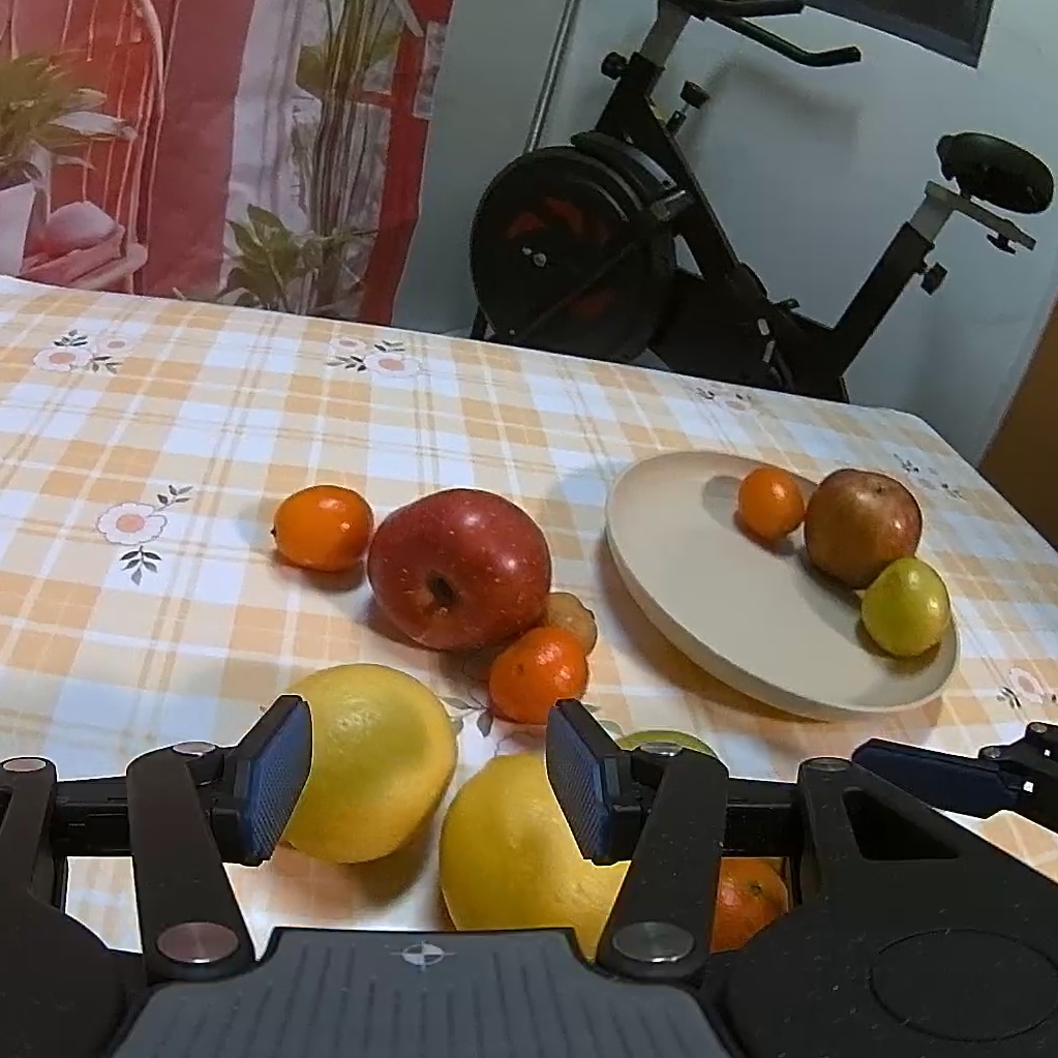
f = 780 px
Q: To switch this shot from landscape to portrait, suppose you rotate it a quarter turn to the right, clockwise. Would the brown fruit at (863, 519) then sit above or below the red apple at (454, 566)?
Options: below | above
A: below
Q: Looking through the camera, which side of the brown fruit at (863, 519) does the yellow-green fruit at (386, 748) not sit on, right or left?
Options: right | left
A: right
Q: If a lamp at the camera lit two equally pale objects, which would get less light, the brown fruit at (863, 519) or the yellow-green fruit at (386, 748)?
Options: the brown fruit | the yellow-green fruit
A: the brown fruit
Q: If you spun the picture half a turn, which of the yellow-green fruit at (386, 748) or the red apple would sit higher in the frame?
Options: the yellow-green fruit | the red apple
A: the yellow-green fruit
